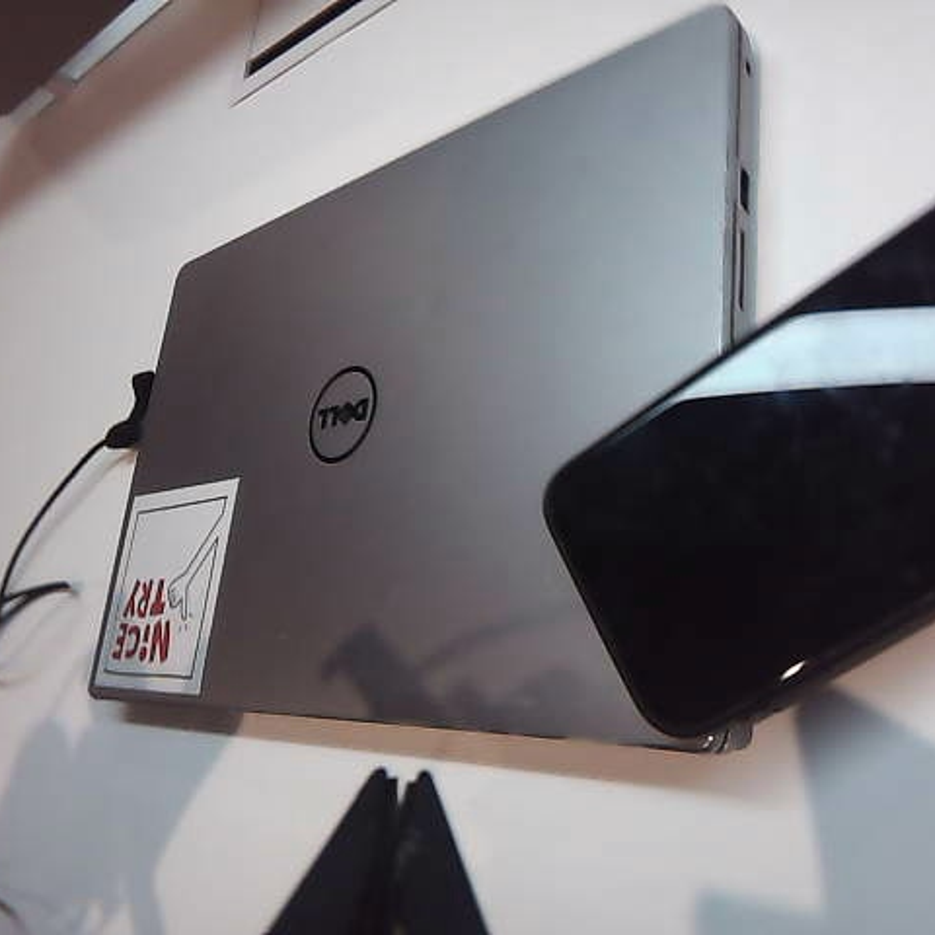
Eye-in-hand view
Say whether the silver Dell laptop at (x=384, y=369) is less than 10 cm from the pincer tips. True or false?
false
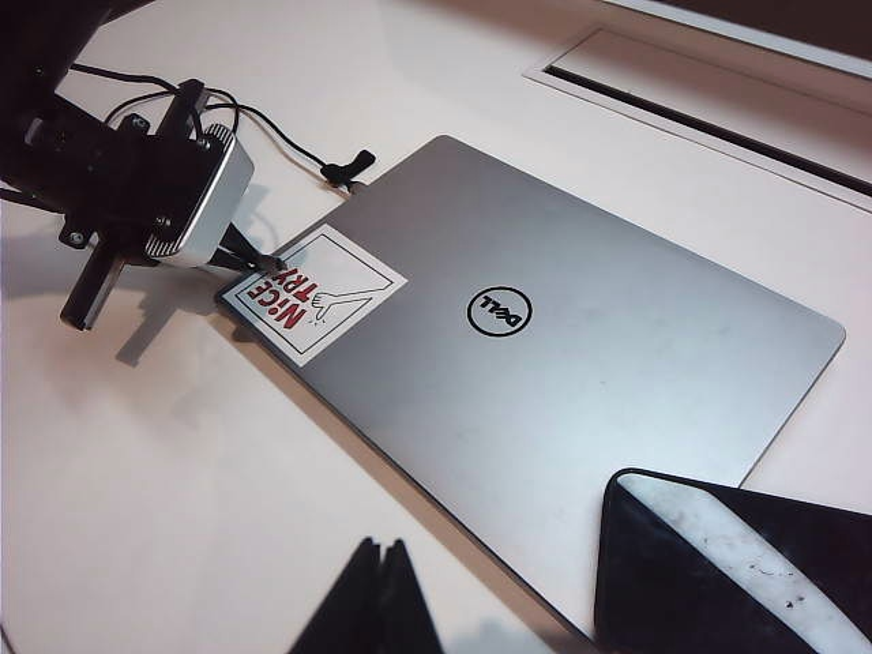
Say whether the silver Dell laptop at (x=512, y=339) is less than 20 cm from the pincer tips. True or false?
false
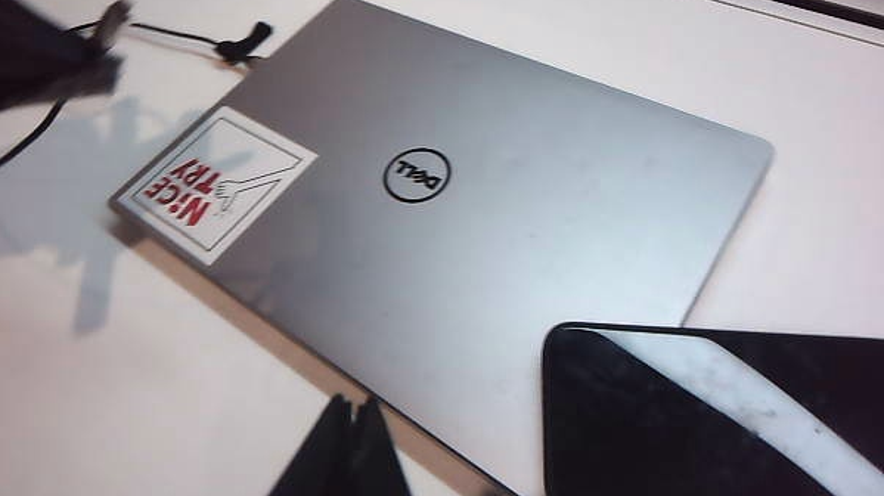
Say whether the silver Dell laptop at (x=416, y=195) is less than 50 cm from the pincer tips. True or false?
true
